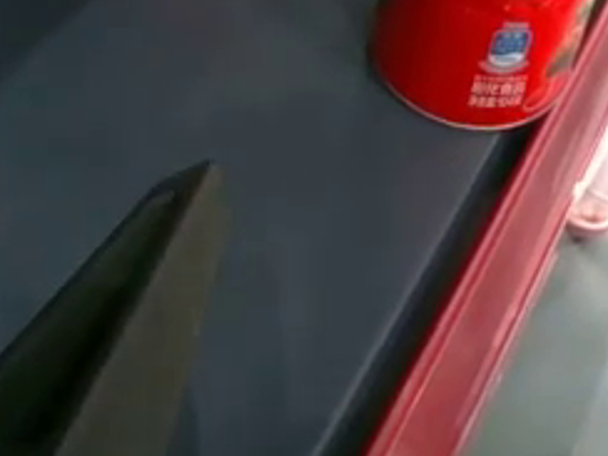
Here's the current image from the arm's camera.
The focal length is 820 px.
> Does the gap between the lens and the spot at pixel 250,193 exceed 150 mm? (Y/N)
Y
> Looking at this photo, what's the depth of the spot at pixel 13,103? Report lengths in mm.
261 mm
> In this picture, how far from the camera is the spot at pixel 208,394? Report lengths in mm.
210 mm
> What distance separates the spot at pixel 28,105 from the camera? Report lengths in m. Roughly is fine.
0.26 m
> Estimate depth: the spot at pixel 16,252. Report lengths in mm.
234 mm
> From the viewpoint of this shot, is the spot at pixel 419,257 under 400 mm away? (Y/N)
Y
